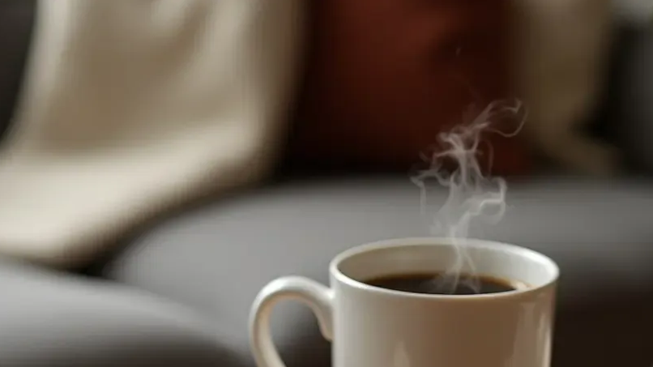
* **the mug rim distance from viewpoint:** 655 mm
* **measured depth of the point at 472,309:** 592 mm
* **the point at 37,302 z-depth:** 947 mm
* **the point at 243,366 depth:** 947 mm
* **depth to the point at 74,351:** 891 mm
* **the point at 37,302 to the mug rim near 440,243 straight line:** 358 mm
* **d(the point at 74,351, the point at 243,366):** 104 mm
